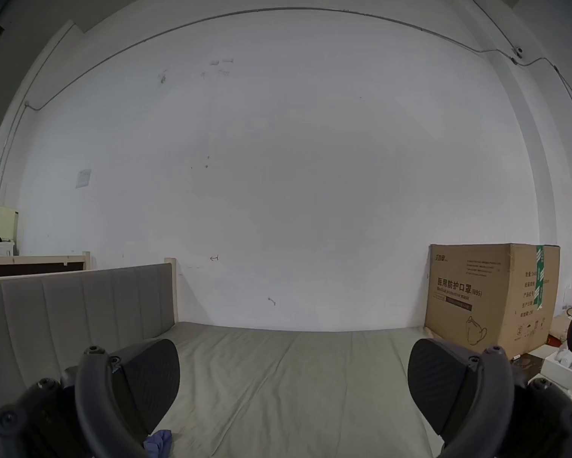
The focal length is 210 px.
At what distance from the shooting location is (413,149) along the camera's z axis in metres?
1.145

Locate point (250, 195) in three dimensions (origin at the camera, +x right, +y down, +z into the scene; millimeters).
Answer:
(-198, -187, 1181)

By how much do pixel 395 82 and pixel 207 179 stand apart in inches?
57.74

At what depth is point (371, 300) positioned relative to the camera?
3.567 feet

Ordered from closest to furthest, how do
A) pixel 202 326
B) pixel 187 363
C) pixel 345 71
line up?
pixel 187 363
pixel 202 326
pixel 345 71

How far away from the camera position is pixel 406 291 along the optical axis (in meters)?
1.079

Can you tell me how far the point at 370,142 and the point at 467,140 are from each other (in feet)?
2.720

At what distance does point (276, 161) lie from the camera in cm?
119.0

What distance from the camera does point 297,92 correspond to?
1.226 m

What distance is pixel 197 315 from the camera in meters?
1.137

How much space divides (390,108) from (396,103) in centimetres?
7.3

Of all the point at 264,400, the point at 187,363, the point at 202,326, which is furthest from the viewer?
the point at 202,326

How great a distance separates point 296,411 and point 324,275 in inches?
29.30

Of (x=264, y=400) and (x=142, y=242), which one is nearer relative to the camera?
(x=264, y=400)

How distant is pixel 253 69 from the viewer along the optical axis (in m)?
1.271

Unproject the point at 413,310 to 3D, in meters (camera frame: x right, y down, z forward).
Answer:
(0.754, 0.477, 1.064)

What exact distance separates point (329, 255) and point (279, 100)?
101.0cm

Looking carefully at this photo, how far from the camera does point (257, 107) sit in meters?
1.233

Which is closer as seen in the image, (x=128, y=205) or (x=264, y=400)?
(x=264, y=400)

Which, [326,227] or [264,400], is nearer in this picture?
[264,400]

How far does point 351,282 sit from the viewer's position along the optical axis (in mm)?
1105

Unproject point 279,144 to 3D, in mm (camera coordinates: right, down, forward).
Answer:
(-42, -495, 1199)

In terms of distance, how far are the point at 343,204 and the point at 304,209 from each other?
0.216 metres
